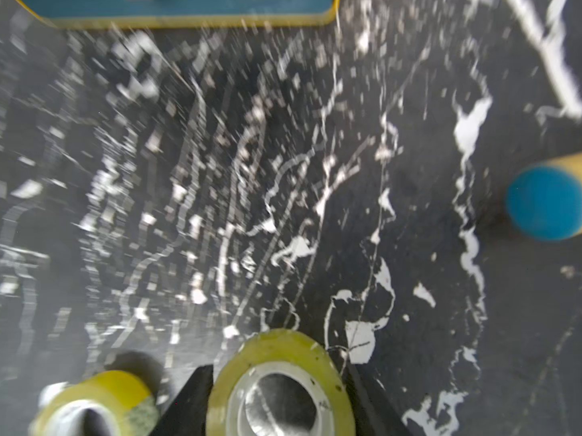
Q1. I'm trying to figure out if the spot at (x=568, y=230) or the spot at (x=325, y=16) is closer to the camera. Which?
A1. the spot at (x=568, y=230)

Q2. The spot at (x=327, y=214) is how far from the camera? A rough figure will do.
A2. 14 centimetres

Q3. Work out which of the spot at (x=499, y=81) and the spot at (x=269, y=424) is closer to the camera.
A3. the spot at (x=269, y=424)

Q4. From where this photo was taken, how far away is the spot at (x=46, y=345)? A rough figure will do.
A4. 14 centimetres

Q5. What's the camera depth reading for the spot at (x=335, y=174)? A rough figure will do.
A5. 14 centimetres

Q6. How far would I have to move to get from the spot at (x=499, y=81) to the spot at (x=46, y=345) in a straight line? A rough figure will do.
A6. 27 centimetres

